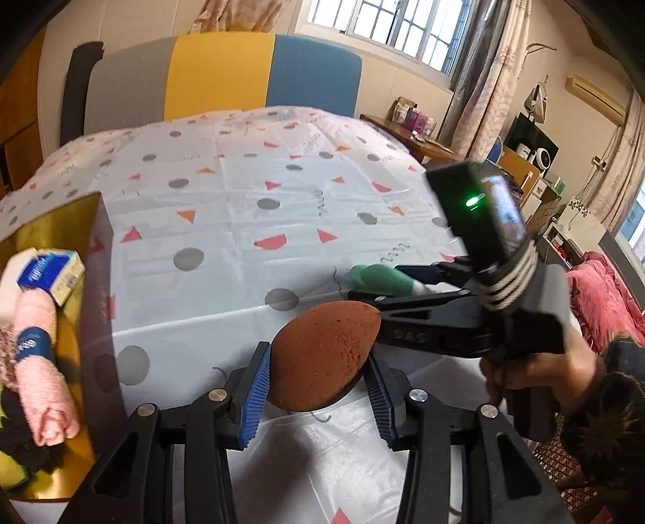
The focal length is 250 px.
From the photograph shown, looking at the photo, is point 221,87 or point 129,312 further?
point 221,87

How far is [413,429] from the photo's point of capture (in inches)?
2.42

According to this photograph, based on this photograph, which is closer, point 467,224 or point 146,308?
point 467,224

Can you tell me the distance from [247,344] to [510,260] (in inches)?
6.94

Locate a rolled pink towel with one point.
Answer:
[40,363]

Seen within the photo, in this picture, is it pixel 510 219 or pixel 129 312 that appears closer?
pixel 510 219

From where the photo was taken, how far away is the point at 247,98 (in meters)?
0.70

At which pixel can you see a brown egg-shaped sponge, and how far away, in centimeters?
[323, 355], 10.5 centimeters

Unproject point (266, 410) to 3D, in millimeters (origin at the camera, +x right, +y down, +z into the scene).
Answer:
(-33, 84, 144)

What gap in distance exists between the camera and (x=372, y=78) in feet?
3.25

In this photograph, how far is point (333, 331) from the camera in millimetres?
112

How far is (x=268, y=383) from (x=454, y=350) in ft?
0.32

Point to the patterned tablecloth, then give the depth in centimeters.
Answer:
[242,193], 31.6 centimeters

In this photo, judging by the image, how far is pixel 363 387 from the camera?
0.17m

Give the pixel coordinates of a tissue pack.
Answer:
(48, 270)

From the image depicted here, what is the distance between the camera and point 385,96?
108.8cm

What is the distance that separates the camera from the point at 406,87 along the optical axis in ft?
3.49

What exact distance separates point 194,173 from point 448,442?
0.43m

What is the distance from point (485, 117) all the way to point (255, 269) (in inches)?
68.74

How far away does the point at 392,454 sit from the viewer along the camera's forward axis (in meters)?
0.14

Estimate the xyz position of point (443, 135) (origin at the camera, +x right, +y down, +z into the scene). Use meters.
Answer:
(0.893, -1.032, 1.356)
